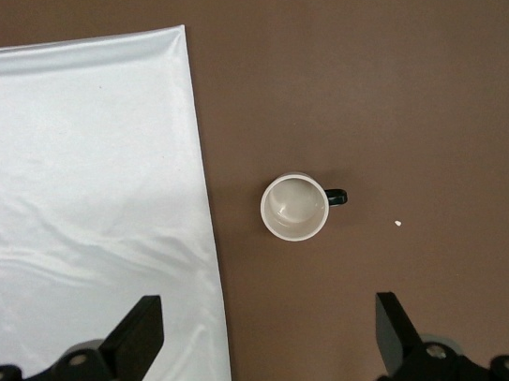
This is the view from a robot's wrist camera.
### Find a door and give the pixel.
not found

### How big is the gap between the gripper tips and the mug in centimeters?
~42.8 cm

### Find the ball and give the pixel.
no ball visible

